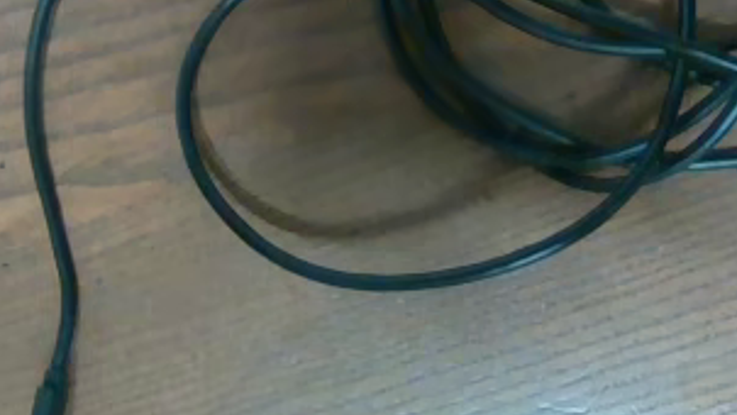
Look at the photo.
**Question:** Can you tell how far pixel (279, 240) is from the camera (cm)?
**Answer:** 24.7 cm

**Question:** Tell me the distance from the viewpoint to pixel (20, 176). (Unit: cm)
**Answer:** 26.4 cm

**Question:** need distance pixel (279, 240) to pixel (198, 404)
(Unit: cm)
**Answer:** 5.7 cm

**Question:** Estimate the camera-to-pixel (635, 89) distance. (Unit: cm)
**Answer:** 23.4 cm

